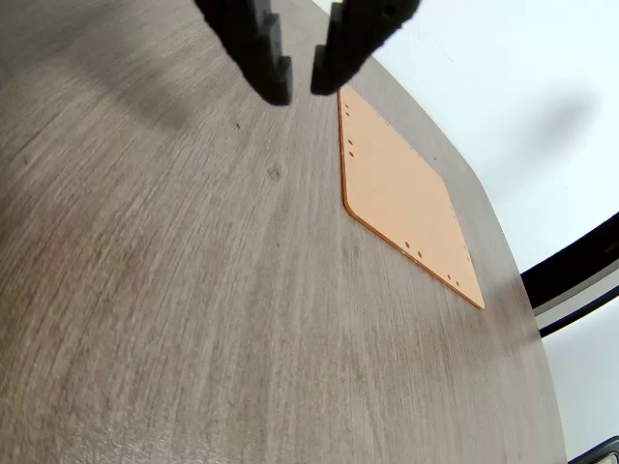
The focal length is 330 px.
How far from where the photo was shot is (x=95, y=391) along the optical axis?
8.6 centimetres

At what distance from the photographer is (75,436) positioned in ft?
0.259

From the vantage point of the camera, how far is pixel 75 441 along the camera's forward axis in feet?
0.257

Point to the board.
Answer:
[401,193]
